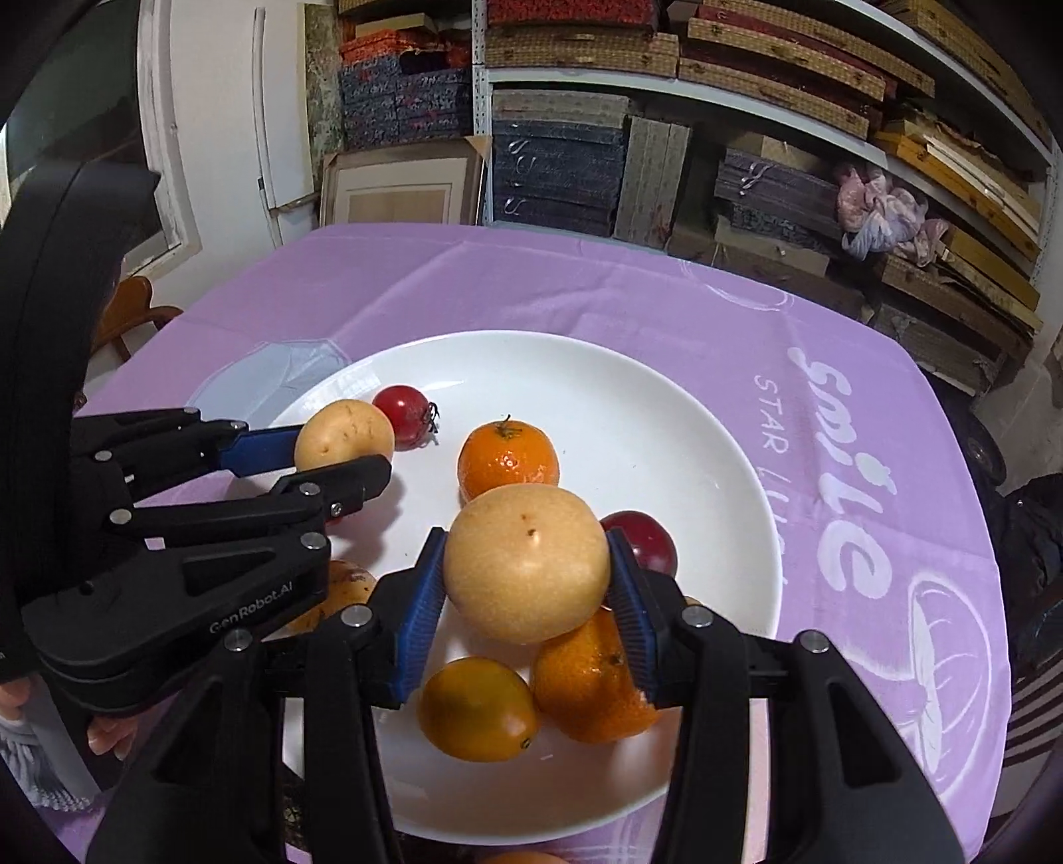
1. How far is the red tomato at (411, 415) from where the picture was taken?
1: 8in 2: 14in
1
2. the depth at the tan fruit at (345, 430)?
1: 6in 2: 20in 3: 11in
1
3. please estimate depth for the bigger yellow fruit at (525, 559)
1: 4in 2: 9in 3: 13in 4: 6in
1
